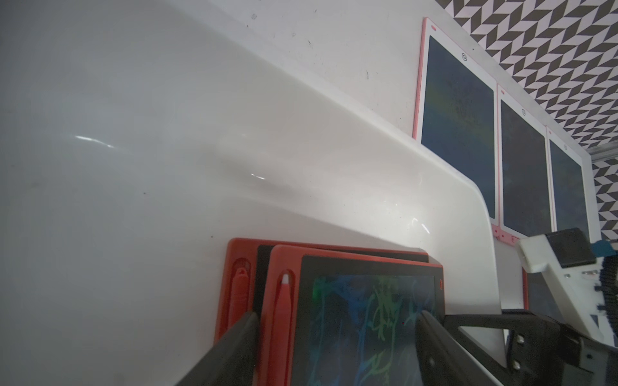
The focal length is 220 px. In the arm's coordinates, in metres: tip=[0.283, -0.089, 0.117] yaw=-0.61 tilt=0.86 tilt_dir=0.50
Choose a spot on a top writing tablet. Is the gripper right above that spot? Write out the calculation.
Top writing tablet: pixel (364, 321)
Where the gripper would land: (309, 317)
Offset right in the image ≈ 0.041 m
Offset up in the image ≈ -0.008 m
Image right, in the arm's axes = (cos(yaw), sin(yaw)) = (cos(-0.61), sin(-0.61)) = (0.820, -0.573)
Image up, in the arm's axes = (-sin(yaw), cos(yaw)) = (0.573, 0.820)
Move = offset right * image right + offset up * image up = 0.041 * (0.820, -0.573) + (-0.008) * (0.573, 0.820) = (0.029, -0.030) m
Target = tip + move = (0.283, -0.089) + (0.029, -0.030) = (0.312, -0.119) m
Distance to move = sqrt(0.029^2 + (-0.030)^2) = 0.042 m
Lined up (within 0.02 m)? 0.042 >= 0.02, so no
